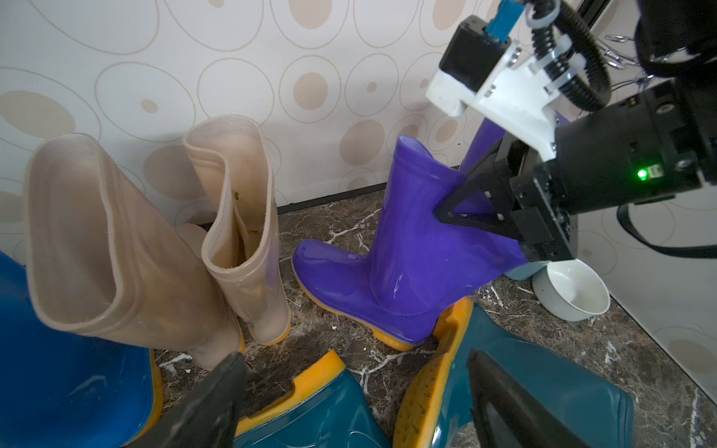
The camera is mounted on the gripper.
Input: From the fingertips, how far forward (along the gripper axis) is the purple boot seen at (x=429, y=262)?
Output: Approximately 6.4 in.
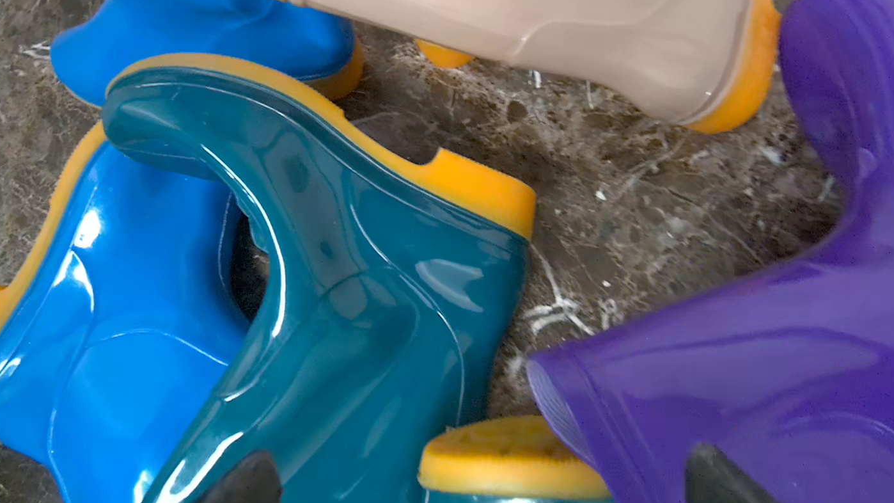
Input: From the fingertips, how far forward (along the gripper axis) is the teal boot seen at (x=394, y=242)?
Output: Approximately 5.7 in.
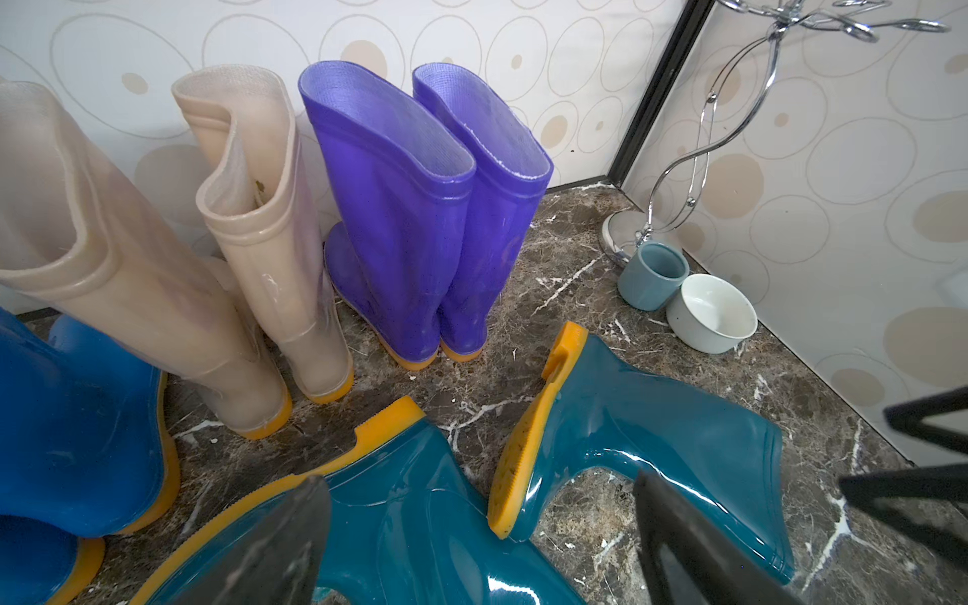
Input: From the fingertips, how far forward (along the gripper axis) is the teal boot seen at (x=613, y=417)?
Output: Approximately 8.2 in.
